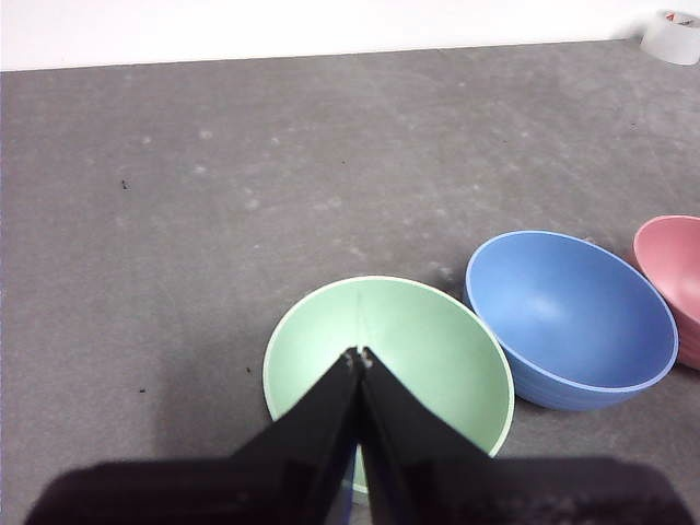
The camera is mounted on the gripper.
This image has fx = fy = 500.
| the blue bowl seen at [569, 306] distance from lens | 16.7 in. |
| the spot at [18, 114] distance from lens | 22.9 in. |
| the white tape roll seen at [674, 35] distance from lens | 35.4 in. |
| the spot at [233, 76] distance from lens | 27.8 in. |
